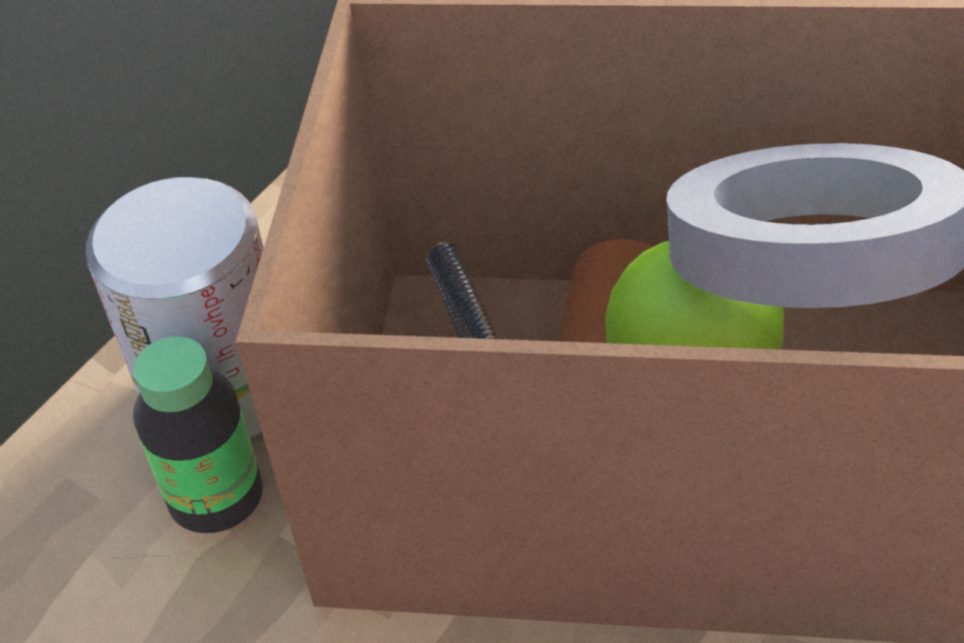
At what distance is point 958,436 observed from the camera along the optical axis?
1.625 feet

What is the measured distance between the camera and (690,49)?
2.059 feet

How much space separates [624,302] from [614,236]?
14.5 centimetres

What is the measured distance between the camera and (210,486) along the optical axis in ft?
2.07

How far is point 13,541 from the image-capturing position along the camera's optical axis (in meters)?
0.66

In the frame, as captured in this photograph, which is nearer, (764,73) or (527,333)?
(764,73)

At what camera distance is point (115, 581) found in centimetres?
64.2

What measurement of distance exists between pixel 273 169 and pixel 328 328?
0.77 m

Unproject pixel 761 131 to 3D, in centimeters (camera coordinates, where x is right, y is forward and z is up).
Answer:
(12.5, 65.6, 8.5)

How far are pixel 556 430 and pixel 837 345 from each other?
0.23m

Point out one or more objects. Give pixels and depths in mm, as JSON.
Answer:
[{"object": "bottle", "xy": [194, 437], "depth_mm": 610}]

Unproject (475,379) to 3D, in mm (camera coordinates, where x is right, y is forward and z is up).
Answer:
(-2, 502, -20)

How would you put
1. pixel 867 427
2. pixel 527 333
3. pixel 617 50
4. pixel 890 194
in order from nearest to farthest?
pixel 867 427 < pixel 890 194 < pixel 617 50 < pixel 527 333

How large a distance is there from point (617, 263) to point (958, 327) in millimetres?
172

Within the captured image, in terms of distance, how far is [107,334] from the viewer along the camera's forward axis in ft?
4.07

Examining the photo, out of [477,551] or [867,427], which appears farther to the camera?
[477,551]

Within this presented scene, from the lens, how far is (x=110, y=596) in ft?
2.09

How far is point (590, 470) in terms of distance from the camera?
533mm
